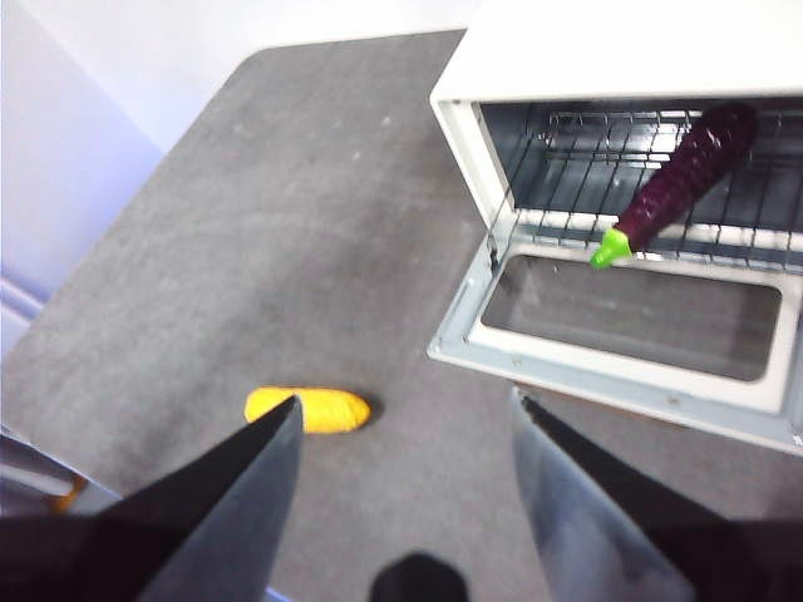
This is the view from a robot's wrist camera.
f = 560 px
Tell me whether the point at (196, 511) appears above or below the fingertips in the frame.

below

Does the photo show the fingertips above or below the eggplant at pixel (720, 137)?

below

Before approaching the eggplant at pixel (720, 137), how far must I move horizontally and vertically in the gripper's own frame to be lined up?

right by 8.8 in, up by 1.3 in

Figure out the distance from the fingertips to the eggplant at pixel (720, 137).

15.1 in

